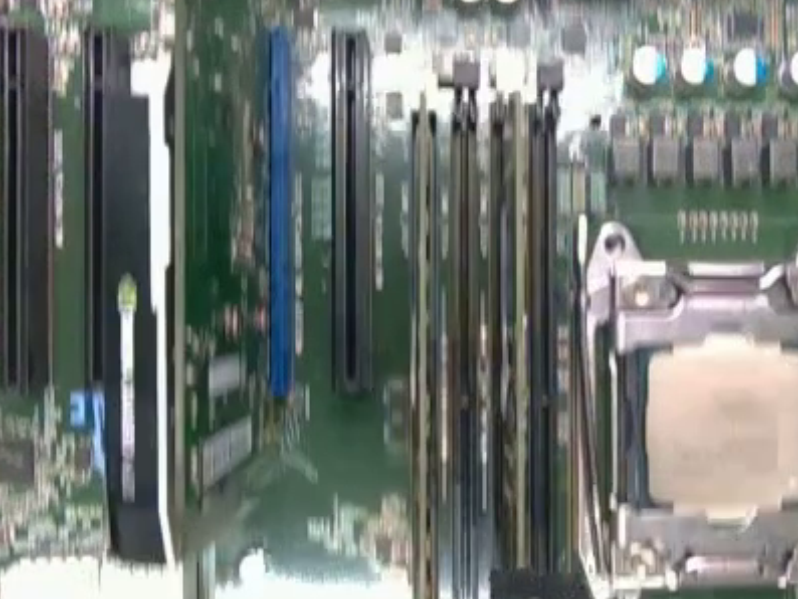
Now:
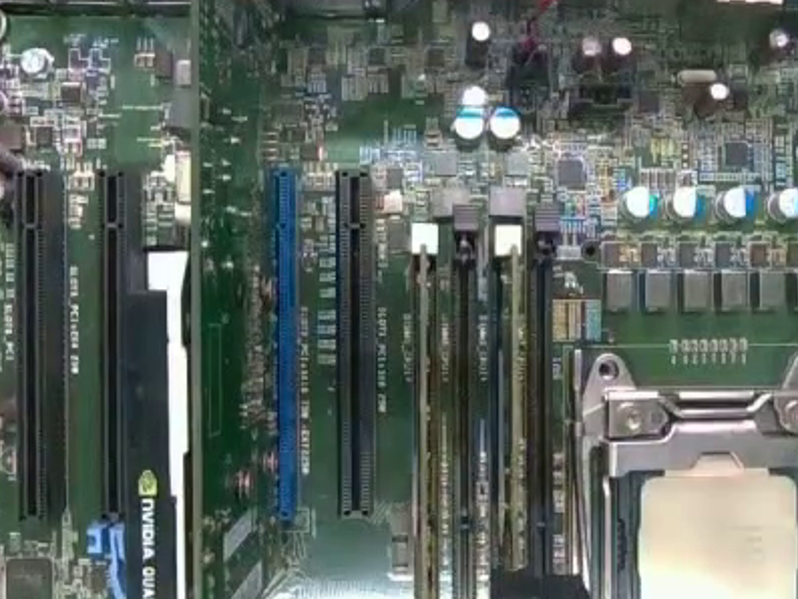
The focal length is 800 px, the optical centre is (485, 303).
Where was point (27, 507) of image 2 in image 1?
[7, 378]
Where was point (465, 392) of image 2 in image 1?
[465, 264]
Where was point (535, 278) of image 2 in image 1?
[539, 145]
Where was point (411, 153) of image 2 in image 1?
[409, 19]
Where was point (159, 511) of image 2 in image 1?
[139, 322]
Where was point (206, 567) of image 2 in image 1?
[188, 389]
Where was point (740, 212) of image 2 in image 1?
[751, 79]
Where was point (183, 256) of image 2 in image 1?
[169, 61]
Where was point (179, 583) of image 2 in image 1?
[160, 402]
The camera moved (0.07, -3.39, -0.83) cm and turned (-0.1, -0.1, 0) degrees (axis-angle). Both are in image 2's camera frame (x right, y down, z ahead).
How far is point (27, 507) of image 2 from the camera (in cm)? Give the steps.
Match in image 1: (7, 378)
Lens distortion: small
With the camera's turn undone = (7, 378) rotated by (0.1, 0.1, 0) degrees = (9, 377)
Disparity in y = 377 − 507 = -130 px
Pixels from centre = 377 − 303 = 74 px
Depth = (focal length × move down − pixels from centre × move ahead) ÷ disparity = (800 × (-3.39) − 74 × (-0.83)) ÷ (-130) = (-2712 − (-61.42)) ÷ (-130) = -2650.58 ÷ (-130) = 20.4 cm
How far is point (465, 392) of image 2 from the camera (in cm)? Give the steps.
Match in image 1: (465, 264)
Lens distortion: small
With the camera's turn undone = (465, 264) rotated by (0.1, 0.1, 0) degrees = (466, 263)
Disparity in y = 263 − 392 = -129 px
Pixels from centre = 263 − 303 = -40 px
Depth = (focal length × move down − pixels from centre × move ahead) ÷ disparity = (800 × (-3.39) − (-40) × (-0.83)) ÷ (-129) = (-2712 − 33.2) ÷ (-129) = -2745.2 ÷ (-129) = 21.3 cm
